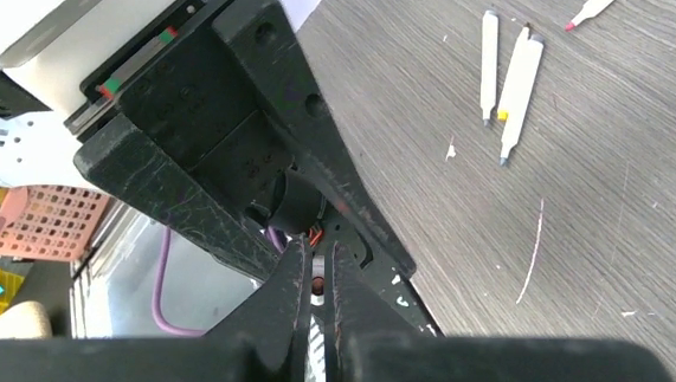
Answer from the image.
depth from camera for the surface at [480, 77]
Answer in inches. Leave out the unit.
17.9
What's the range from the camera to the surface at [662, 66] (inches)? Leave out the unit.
13.9
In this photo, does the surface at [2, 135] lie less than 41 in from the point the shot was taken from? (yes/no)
yes
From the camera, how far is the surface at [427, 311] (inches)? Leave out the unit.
16.6
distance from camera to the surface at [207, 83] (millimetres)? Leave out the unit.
174
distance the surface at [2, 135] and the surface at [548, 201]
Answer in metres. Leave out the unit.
0.443
